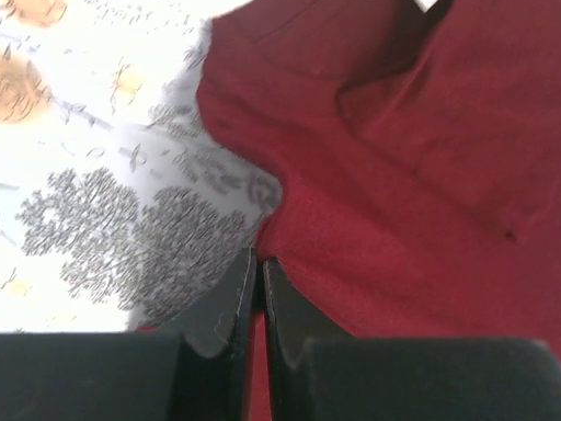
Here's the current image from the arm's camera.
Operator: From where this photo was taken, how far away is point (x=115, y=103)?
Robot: Approx. 7.4 in
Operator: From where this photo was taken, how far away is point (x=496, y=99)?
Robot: Approx. 9.7 in
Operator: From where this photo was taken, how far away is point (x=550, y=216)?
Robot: Approx. 12.0 in
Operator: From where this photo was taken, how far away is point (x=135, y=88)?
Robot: Approx. 7.4 in
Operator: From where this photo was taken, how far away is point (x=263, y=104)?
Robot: Approx. 8.2 in
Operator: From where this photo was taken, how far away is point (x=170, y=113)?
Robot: Approx. 7.8 in
